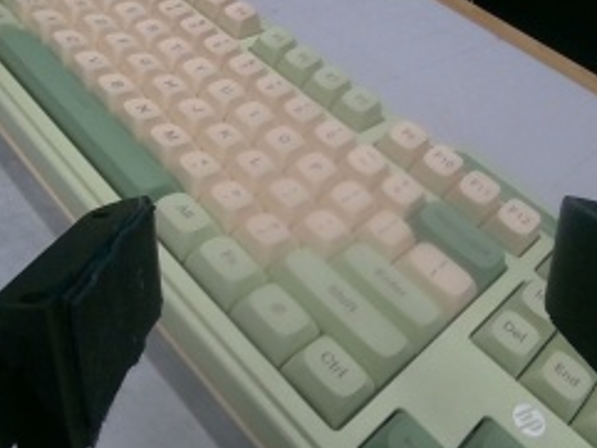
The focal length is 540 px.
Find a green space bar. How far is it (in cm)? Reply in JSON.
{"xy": [125, 162], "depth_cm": 18.9}
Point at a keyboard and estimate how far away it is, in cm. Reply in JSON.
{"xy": [352, 243], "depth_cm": 19.1}
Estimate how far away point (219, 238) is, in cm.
17.5
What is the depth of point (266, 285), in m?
0.17
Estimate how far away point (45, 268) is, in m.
0.07
